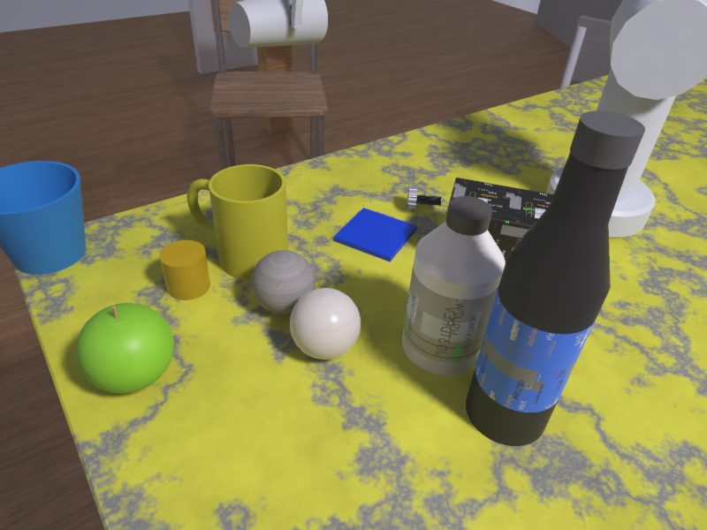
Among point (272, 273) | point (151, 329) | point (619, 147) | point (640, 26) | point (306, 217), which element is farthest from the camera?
point (306, 217)

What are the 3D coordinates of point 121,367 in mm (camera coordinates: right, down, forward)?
(-159, 70, 365)

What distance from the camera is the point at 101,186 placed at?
2366mm

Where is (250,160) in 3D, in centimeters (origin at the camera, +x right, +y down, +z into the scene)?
(-50.5, -51.3, 261.8)

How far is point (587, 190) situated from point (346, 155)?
477mm

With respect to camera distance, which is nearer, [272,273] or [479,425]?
[479,425]

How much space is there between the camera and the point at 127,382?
37.2 centimetres

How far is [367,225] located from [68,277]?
0.973 feet

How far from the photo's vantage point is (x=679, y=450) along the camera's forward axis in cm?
38.5

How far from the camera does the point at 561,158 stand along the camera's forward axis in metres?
0.735

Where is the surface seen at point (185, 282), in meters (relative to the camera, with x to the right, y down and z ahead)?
(-0.148, 0.015, 0.469)

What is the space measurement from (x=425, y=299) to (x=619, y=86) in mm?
317

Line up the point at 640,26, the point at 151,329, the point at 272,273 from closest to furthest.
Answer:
the point at 151,329
the point at 272,273
the point at 640,26

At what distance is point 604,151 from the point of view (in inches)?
9.99

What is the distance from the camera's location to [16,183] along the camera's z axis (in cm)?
50.9

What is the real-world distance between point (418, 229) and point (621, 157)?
0.337m

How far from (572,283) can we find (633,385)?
0.195 metres

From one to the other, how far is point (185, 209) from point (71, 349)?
21.3 cm

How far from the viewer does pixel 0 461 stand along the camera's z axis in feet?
4.406

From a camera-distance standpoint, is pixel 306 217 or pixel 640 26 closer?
pixel 640 26

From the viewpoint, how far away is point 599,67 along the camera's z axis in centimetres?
174.2

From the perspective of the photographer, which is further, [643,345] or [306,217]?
[306,217]

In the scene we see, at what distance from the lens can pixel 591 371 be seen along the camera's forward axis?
0.439 m
